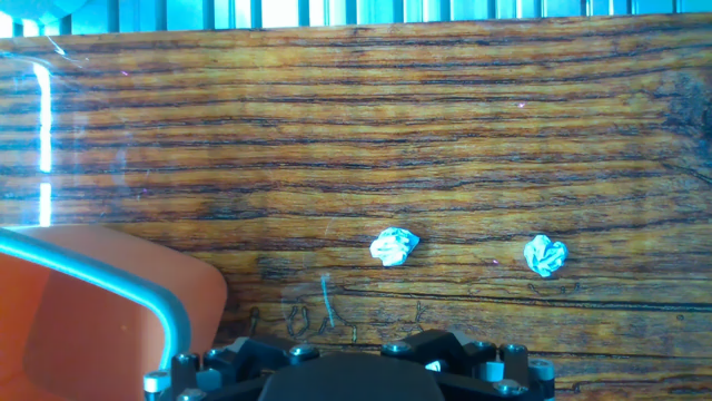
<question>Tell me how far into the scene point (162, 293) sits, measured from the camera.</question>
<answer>About 279 millimetres</answer>
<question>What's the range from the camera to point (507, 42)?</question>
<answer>About 424 millimetres</answer>
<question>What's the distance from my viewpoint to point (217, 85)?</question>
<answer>About 419 millimetres</answer>
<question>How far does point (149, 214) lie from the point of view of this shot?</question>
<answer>About 417 millimetres</answer>
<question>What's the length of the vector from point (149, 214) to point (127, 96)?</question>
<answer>About 99 millimetres</answer>
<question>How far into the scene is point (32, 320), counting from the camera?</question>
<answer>About 409 millimetres</answer>
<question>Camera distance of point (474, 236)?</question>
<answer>About 423 millimetres</answer>
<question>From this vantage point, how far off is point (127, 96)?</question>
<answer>About 417 millimetres</answer>
